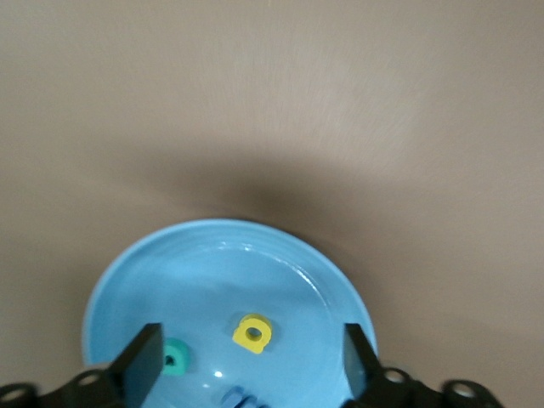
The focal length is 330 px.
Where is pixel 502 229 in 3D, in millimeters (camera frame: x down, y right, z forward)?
(14, 152, 217)

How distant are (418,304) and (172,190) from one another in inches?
7.42

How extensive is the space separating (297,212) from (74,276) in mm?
170

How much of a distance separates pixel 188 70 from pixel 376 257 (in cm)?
17.5

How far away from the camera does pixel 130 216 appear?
0.228 metres

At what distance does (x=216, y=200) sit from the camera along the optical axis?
0.731 feet

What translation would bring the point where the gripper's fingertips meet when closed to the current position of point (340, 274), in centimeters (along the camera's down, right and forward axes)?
(-2.1, 5.1, 4.1)

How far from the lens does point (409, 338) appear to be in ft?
0.778

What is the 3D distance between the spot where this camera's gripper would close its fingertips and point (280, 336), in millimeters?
78

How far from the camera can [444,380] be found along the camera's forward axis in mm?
243

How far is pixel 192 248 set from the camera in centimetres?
22.3

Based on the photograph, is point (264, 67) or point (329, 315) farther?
point (329, 315)

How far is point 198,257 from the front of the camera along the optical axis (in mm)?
226

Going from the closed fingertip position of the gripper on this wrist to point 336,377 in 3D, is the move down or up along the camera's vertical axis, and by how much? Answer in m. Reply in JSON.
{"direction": "down", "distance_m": 0.059}

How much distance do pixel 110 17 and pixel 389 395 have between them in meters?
0.244

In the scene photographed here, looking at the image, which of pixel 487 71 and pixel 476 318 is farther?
pixel 476 318

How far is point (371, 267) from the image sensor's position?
8.95 inches

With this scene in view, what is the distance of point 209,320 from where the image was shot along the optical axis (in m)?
0.236

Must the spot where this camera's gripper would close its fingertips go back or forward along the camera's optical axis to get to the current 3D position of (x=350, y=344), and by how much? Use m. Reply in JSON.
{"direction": "back", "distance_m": 0.029}

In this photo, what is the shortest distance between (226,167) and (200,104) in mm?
43

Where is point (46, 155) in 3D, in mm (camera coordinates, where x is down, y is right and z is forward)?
(-35, -155, 222)

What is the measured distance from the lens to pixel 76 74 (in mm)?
210

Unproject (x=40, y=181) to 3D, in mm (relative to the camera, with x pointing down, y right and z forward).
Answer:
(-18, -162, 226)

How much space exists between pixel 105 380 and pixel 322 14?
0.211 m

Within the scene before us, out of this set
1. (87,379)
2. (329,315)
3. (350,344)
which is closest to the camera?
(87,379)

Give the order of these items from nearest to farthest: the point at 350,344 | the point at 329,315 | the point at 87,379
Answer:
the point at 87,379 < the point at 350,344 < the point at 329,315
